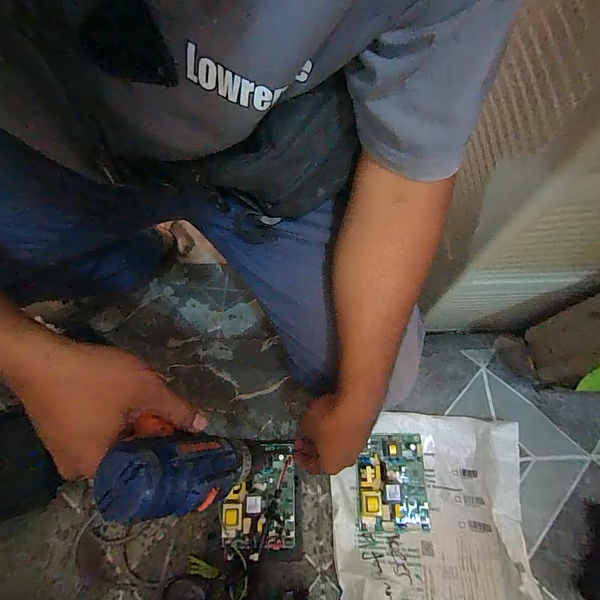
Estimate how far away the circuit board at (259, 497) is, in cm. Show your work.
Opposite edges: (257, 445), (257, 561)
Physical size ≈ 16.2 cm
Size in the image = 561 − 445 = 116 px
Focal length ≈ 340 px
Distance from the camera = focal length × physical size / size in the image = 340 × 16.2 / 116 = 47.5 cm
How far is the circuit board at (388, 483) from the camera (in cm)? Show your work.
Opposite edges: (393, 433), (393, 533)
Physical size ≈ 14.1 cm
Size in the image = 533 − 433 = 100 px
Distance from the camera = focal length × physical size / size in the image = 340 × 14.1 / 100 = 47.9 cm
